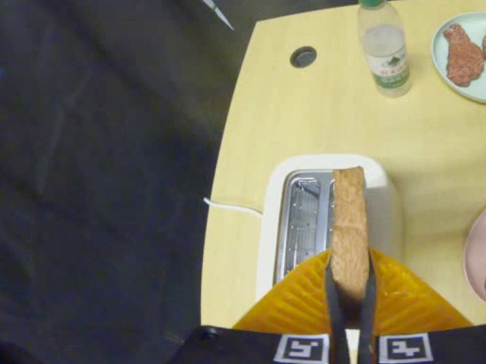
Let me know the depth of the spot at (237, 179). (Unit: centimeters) The estimated depth of the spot at (237, 179) from the camera is 57.1 centimeters.
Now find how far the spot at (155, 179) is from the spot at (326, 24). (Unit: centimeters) The Euclidean distance from the spot at (326, 24) to the spot at (155, 179) measures 57.0 centimeters.
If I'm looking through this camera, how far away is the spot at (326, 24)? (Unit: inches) The distance between the lens and the spot at (326, 24) is 22.8 inches.
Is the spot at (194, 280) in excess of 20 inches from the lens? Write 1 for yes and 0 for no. 1
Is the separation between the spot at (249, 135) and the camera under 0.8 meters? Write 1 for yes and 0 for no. 1
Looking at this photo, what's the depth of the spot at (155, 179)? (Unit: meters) In camera coordinates, the spot at (155, 179) has a depth of 0.732 meters.
